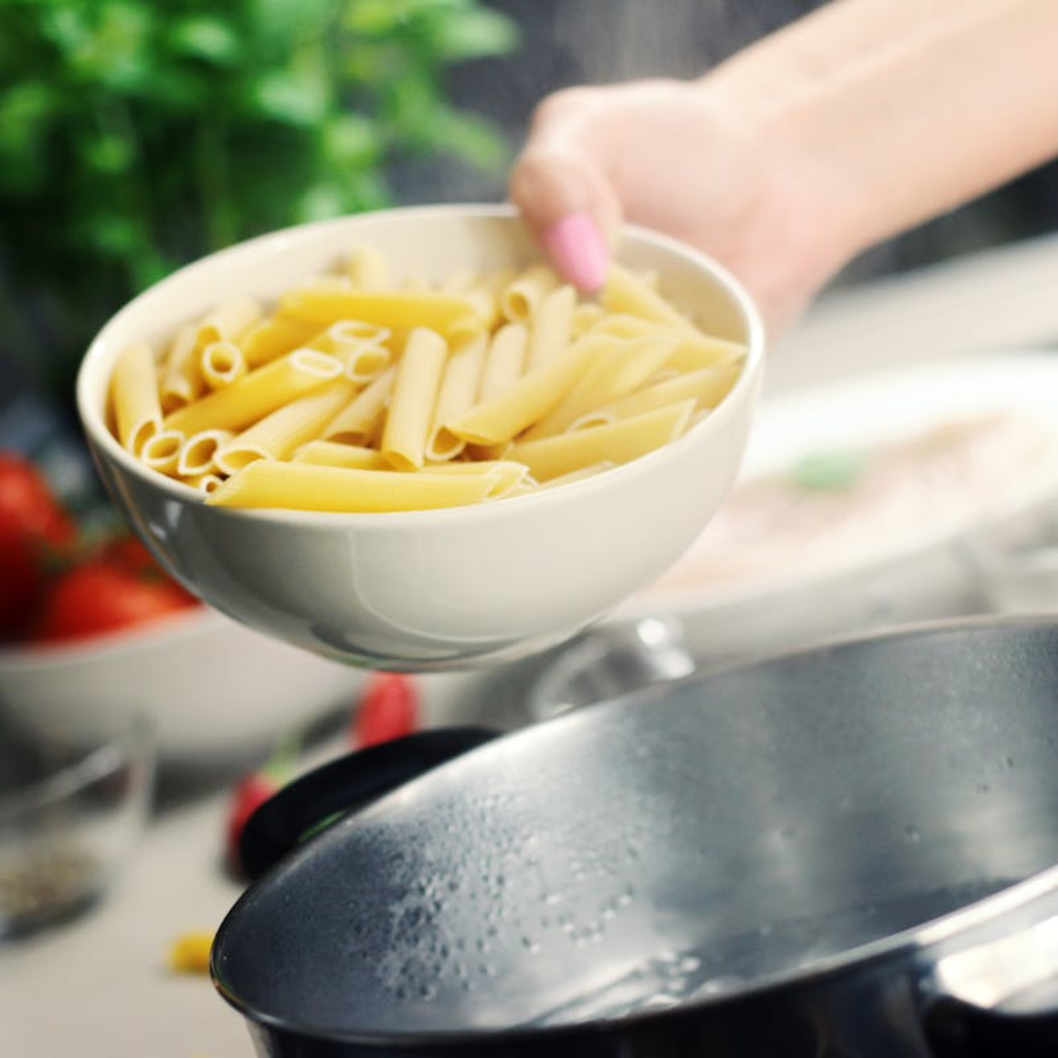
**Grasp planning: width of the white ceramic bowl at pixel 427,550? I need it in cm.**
It measures about 12.7 cm.

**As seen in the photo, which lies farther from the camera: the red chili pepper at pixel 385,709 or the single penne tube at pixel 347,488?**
The red chili pepper is deeper.

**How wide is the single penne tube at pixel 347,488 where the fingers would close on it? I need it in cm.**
Something like 0.8 cm.

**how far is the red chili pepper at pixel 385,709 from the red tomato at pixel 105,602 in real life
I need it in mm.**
Just about 101 mm.

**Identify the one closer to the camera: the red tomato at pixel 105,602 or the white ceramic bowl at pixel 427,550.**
The white ceramic bowl, by the look of it.

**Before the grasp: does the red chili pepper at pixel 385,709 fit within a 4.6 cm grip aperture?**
Yep

